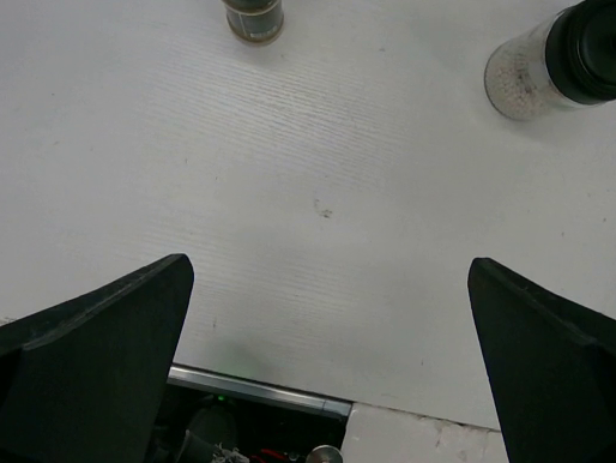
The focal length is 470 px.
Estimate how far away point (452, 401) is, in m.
0.377
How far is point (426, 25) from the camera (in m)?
0.351
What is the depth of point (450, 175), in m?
0.363
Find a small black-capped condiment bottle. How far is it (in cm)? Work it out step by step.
Position in the image: (593, 54)
Endpoints: (562, 11), (607, 101)
Apparent size = sqrt((607 - 562)^2 + (101 - 11)^2) = 101 px
True size ≈ 5.8 cm
Distance from the camera = focal length * true size / apparent size = 470 * 5.8 / 101 = 27.0 cm
